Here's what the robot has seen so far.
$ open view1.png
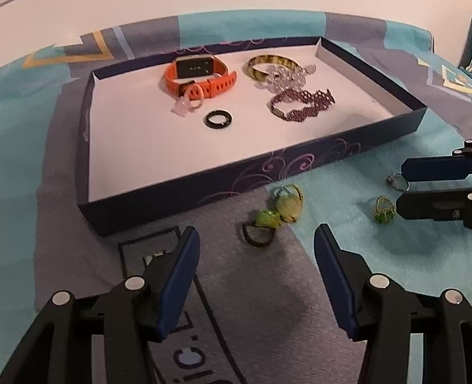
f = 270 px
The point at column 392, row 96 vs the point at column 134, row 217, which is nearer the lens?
the point at column 134, row 217

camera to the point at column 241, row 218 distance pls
16.2 cm

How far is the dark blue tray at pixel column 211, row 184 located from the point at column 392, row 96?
22.1 cm

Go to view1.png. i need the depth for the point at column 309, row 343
11.4 cm

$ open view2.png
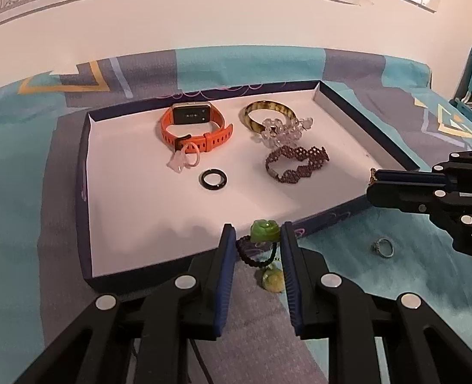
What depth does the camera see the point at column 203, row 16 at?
30.7 cm

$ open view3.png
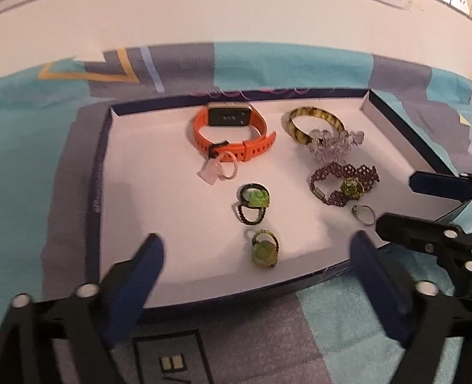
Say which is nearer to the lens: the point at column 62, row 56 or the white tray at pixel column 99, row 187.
the white tray at pixel column 99, row 187

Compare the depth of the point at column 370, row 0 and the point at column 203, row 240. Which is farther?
the point at column 370, row 0

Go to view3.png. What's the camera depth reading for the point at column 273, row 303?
14.9 cm

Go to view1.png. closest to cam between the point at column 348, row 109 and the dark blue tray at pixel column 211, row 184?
the dark blue tray at pixel column 211, row 184

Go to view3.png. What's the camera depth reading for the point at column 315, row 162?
22.8 cm

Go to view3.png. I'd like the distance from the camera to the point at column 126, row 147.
22.2 cm

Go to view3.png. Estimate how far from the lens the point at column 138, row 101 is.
22.5 cm

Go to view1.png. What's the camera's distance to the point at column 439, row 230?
15.1 cm

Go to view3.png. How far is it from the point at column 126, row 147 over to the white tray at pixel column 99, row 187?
6.8 cm

